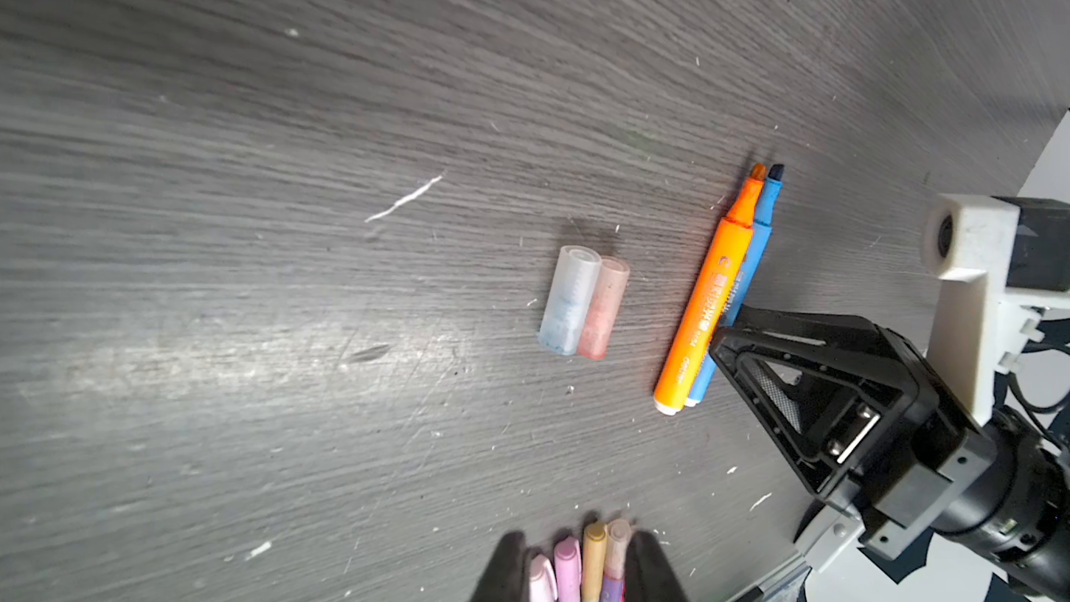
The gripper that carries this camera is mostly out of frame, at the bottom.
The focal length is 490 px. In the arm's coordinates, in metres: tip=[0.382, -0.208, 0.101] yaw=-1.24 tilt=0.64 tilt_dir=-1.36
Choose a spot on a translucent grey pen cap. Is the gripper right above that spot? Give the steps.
Translucent grey pen cap: at (578, 266)
Where the gripper would land: (402, 333)
Error right in the image ≈ 0.059 m
Error up in the image ≈ 0.008 m
Image right, in the arm's axes = (cos(yaw), sin(yaw)) = (cos(-1.24), sin(-1.24)) = (0.325, -0.946)
Image up, in the arm's axes = (-sin(yaw), cos(yaw)) = (0.946, 0.325)
Move = error right × image right + error up × image up = 0.059 × (0.325, -0.946) + 0.008 × (0.946, 0.325) = (0.027, -0.053) m
Target = tip + move = (0.382, -0.208) + (0.027, -0.053) = (0.409, -0.261) m
Length of the move = √(0.027² + (-0.053)²) = 0.059 m
Lined up (within 0.02 m)? 0.059 ≥ 0.02, so no
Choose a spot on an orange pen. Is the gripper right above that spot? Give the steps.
Orange pen: at (735, 229)
Where the gripper would land: (402, 333)
Error right in the image ≈ 0.147 m
Error up in the image ≈ -0.003 m
Image right, in the arm's axes = (cos(yaw), sin(yaw)) = (cos(-1.24), sin(-1.24)) = (0.325, -0.946)
Image up, in the arm's axes = (-sin(yaw), cos(yaw)) = (0.946, 0.325)
Move = error right × image right + error up × image up = 0.147 × (0.325, -0.946) + (-0.003) × (0.946, 0.325) = (0.045, -0.140) m
Target = tip + move = (0.382, -0.208) + (0.045, -0.140) = (0.427, -0.348) m
Length of the move = √(0.045² + (-0.140)²) = 0.147 m
Lined up (within 0.02 m)? 0.147 ≥ 0.02, so no
